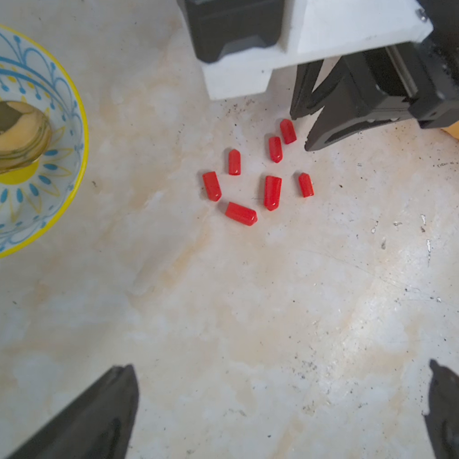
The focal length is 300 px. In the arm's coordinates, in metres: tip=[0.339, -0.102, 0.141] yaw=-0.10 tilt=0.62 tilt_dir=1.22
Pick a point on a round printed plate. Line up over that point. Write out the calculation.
Round printed plate: at (7, 67)
Where the gripper would land: (239, 299)
Gap right in the image ≈ -0.138 m
Gap up in the image ≈ 0.133 m
Image right, in the arm's axes = (cos(yaw), sin(yaw)) = (cos(-0.10), sin(-0.10)) = (0.995, -0.100)
Image up, in the arm's axes = (-sin(yaw), cos(yaw)) = (0.100, 0.995)
Move = gap right · image right + gap up · image up = -0.138 · (0.995, -0.100) + 0.133 · (0.100, 0.995) = (-0.124, 0.146) m
Target = tip + move = (0.339, -0.102) + (-0.124, 0.146) = (0.215, 0.044) m
Distance to move = √((-0.124)² + 0.146²) = 0.192 m
Already lined up (within 0.02 m)? 0.192 ≥ 0.02, so no
